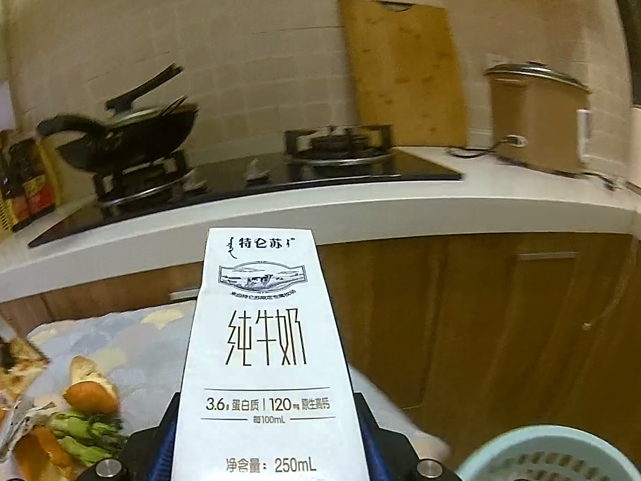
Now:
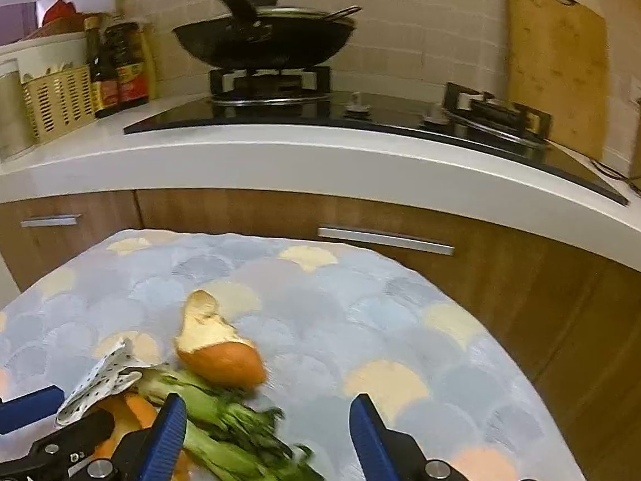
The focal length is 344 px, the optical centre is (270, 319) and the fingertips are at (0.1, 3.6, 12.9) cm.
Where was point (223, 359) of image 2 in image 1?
[81, 393]
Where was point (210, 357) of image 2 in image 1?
[73, 393]
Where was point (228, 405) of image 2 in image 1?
[92, 424]
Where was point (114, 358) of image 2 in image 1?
[25, 406]
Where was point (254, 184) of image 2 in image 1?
[117, 272]
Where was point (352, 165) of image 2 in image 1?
[190, 237]
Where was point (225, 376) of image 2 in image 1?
[87, 405]
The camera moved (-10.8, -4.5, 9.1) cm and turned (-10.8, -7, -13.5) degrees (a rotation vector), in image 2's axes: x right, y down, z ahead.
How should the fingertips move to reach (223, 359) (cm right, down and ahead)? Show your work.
In image 1: (81, 393)
Lens distortion: too large to triangulate
Depth by eye ≈ 19.0 cm
Right of the camera = (x - centre x) · depth / focal length = (223 - 270) · 19.0 / 344 = -2.6 cm
Down from the camera = (y - centre y) · depth / focal length = (359 - 319) · 19.0 / 344 = 2.2 cm
Offset = (right, down, depth) - fingertips = (-2.6, 2.2, 19.0) - (0.1, 3.6, 12.9) = (-2.7, -1.4, 6.1) cm
If I closed now, would that point be between the fingertips? no
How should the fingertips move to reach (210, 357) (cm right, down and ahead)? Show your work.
In image 1: (73, 393)
Lens distortion: too large to triangulate
Depth by eye ≈ 19.1 cm
Right of the camera = (x - centre x) · depth / focal length = (210 - 270) · 19.1 / 344 = -3.3 cm
Down from the camera = (y - centre y) · depth / focal length = (357 - 319) · 19.1 / 344 = 2.1 cm
Offset = (right, down, depth) - fingertips = (-3.3, 2.1, 19.1) - (0.1, 3.6, 12.9) = (-3.4, -1.5, 6.2) cm
If I closed now, would that point be between the fingertips? no
